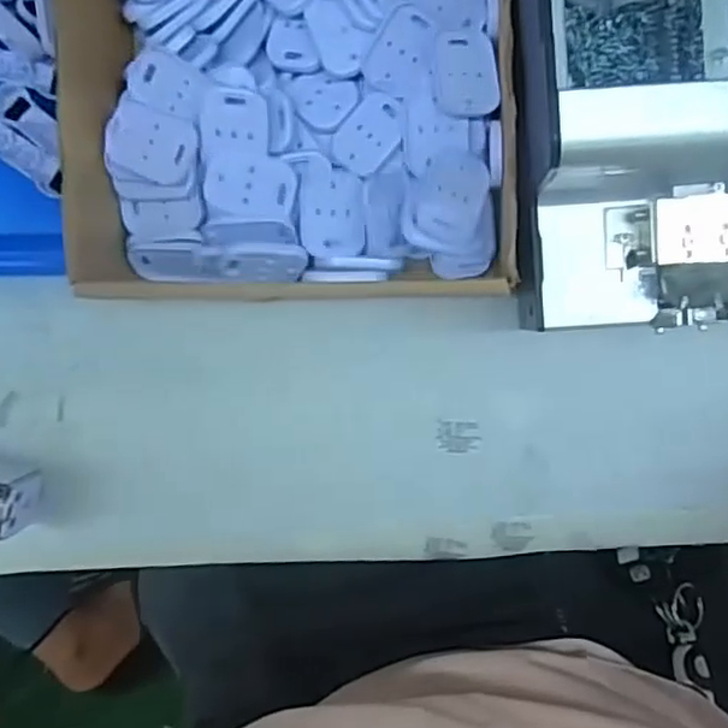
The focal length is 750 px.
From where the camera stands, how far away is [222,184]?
347 mm

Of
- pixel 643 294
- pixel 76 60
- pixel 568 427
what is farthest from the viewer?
pixel 568 427

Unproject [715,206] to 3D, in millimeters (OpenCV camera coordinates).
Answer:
(135, -60, 268)

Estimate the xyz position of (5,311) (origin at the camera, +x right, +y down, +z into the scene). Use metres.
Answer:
(-0.174, -0.027, 0.400)

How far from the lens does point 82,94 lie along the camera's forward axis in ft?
1.093

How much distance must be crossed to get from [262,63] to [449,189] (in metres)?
0.108

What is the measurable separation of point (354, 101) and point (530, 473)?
20.3cm

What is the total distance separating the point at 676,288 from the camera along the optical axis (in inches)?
11.81

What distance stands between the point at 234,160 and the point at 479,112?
11.3cm

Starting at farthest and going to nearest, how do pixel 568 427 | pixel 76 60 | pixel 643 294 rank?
pixel 568 427 → pixel 76 60 → pixel 643 294

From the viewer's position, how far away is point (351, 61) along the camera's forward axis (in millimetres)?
346

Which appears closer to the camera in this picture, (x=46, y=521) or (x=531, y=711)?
(x=531, y=711)

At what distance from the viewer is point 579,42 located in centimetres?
31.7

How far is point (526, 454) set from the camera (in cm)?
38.0

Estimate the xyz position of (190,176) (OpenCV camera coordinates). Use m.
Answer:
(-0.074, -0.084, 0.348)

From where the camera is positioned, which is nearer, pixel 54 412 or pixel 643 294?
pixel 643 294

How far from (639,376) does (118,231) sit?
0.263 metres

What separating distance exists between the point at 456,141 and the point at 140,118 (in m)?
0.140

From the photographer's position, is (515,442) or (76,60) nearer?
(76,60)

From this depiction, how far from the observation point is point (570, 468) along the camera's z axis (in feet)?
1.248

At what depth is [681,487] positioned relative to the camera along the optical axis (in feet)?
1.233

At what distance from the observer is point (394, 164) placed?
0.353 m

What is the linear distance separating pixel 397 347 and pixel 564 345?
3.36 inches
